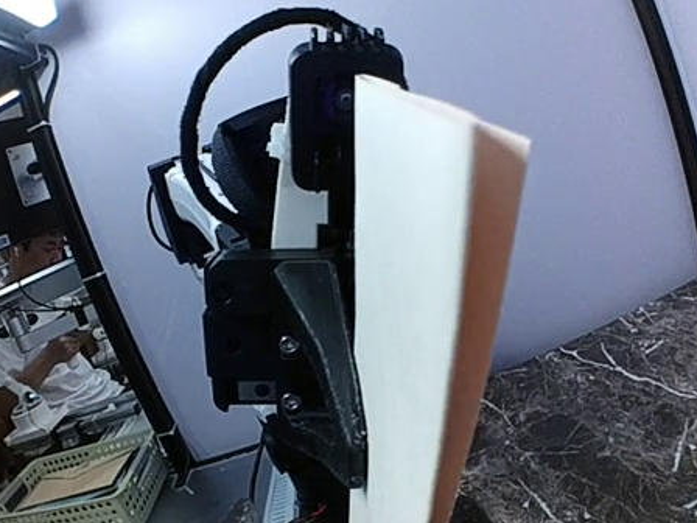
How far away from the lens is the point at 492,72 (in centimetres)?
77.1

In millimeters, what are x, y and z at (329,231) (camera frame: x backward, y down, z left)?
(-197, -11, 7)

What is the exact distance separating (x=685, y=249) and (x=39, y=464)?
125.2cm

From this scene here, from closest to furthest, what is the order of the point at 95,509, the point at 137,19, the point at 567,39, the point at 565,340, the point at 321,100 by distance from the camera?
the point at 321,100 < the point at 95,509 < the point at 137,19 < the point at 567,39 < the point at 565,340

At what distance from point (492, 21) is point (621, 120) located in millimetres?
278

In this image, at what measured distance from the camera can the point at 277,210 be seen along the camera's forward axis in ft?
0.66

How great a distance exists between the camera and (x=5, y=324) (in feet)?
2.68

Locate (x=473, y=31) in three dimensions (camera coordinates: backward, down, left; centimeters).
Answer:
(-75.9, -35.4, -19.4)

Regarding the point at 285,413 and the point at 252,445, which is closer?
the point at 285,413

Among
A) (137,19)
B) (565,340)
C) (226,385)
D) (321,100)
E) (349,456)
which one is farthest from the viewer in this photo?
(565,340)

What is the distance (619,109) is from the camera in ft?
2.62

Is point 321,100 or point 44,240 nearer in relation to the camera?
point 321,100

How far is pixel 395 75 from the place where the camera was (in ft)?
0.55

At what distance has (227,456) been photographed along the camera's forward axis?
83.3cm

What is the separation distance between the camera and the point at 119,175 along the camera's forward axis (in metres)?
0.75

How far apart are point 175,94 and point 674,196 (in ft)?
2.82

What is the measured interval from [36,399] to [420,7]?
1309 millimetres

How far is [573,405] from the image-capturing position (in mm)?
632

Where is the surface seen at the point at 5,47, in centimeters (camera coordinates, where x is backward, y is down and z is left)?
(-60.3, -29.8, 48.4)

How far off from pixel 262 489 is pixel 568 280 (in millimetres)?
582

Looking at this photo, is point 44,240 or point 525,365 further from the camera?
point 44,240

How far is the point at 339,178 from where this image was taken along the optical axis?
0.18m

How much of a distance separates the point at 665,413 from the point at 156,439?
759 millimetres
